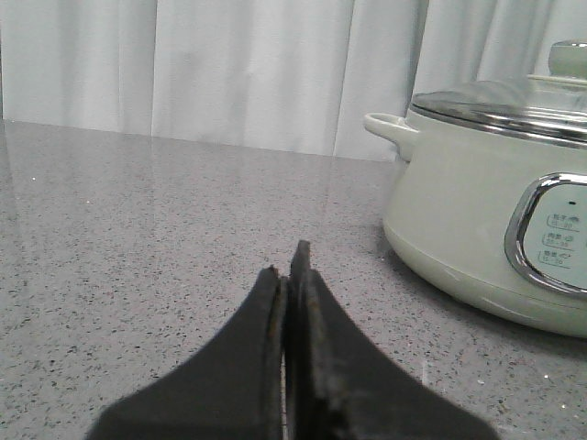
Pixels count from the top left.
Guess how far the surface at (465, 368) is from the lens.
Approximately 26.3 cm.
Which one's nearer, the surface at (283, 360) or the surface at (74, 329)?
The surface at (283, 360).
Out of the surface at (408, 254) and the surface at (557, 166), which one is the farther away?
The surface at (408, 254).
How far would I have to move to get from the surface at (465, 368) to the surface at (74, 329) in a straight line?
Approximately 22.9 cm.
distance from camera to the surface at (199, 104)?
Approximately 77.4 cm.
